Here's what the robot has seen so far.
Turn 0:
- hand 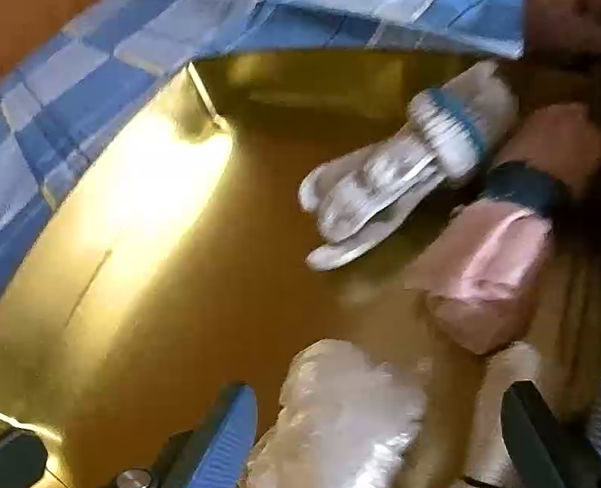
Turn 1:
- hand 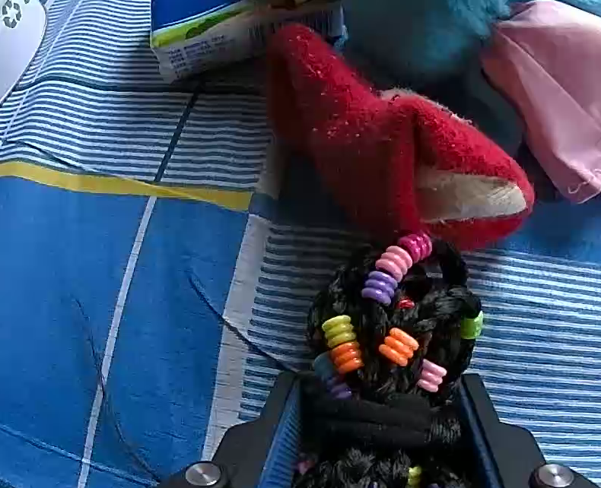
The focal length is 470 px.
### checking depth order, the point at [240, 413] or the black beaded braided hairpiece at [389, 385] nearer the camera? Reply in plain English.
Of the point at [240, 413] and the black beaded braided hairpiece at [389, 385], nearest the camera position is the black beaded braided hairpiece at [389, 385].

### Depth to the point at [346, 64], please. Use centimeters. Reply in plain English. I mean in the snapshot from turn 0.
The depth of the point at [346, 64] is 26.1 cm.

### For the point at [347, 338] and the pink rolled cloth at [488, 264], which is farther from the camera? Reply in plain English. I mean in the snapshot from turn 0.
For the point at [347, 338] versus the pink rolled cloth at [488, 264], the deeper object is the point at [347, 338].

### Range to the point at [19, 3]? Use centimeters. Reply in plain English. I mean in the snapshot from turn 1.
From where the picture was taken, the point at [19, 3] is about 17.8 cm away.

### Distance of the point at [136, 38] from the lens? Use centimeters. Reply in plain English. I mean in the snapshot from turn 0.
The estimated depth of the point at [136, 38] from the camera is 51.8 cm.

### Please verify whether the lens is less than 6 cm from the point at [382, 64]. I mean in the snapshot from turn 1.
nope

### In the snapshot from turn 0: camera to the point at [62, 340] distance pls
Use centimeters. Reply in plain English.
Along the camera's viewing axis, the point at [62, 340] is 26.0 cm out.

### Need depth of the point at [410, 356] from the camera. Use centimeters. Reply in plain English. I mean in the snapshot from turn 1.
Judging by eye, the point at [410, 356] is 9.5 cm from the camera.

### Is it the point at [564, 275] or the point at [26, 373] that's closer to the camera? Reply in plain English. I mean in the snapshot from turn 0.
Between the point at [564, 275] and the point at [26, 373], the one that comes first in depth is the point at [564, 275].

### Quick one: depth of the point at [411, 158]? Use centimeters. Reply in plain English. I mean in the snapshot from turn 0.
The depth of the point at [411, 158] is 19.9 cm.

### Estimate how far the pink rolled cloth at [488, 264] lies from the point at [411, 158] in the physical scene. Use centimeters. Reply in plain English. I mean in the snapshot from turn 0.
The point at [411, 158] and the pink rolled cloth at [488, 264] sit about 6.6 cm from each other.

